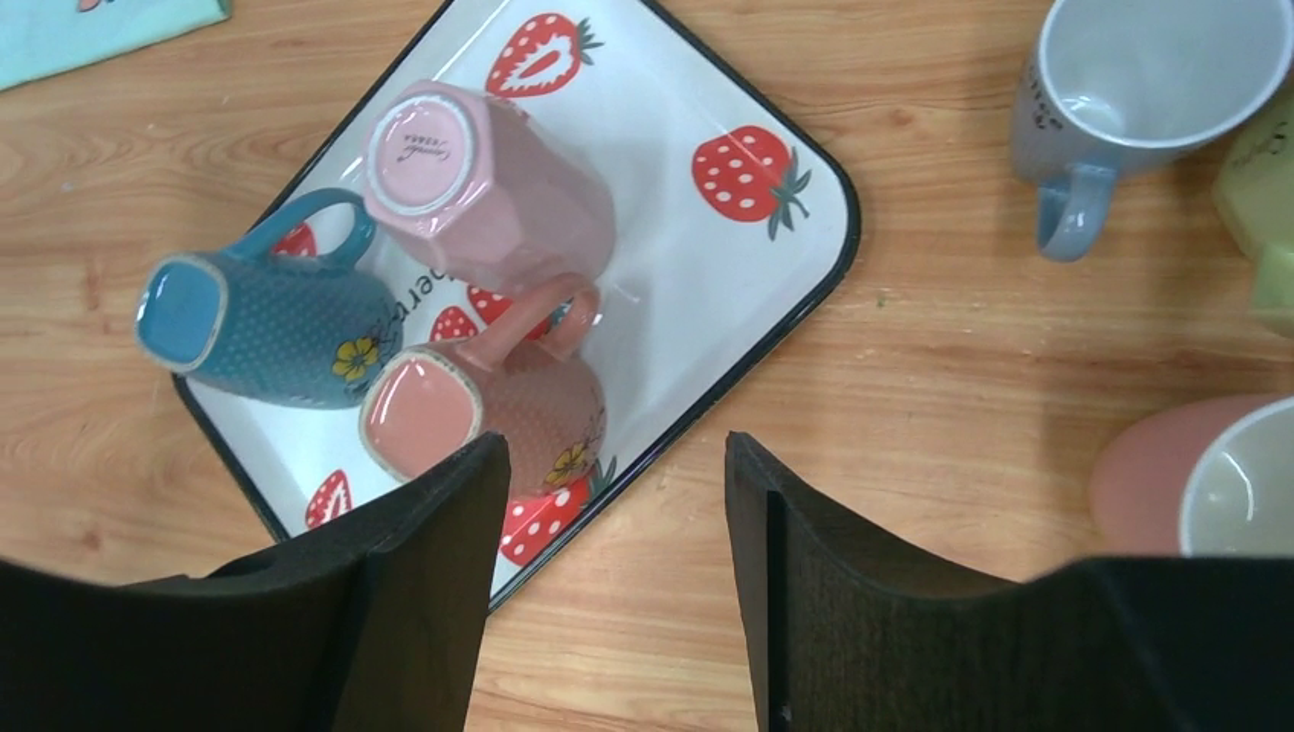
Would tapping the grey mug at x=1146, y=75 from the left move it closer to the middle of the image? no
If the grey mug at x=1146, y=75 and the blue mug at x=260, y=319 were packed into a tray keeping their left-to-right order from the photo, which end would the blue mug at x=260, y=319 go in, right or left? left
Tapping the blue mug at x=260, y=319 on its left side as the camera sees it: will that move the blue mug at x=260, y=319 away from the pale pink mug at x=1192, y=488? no
After a left-right flip of the image, is the faceted pink mug at x=489, y=185 to the left or right of the pale pink mug at x=1192, y=488? right
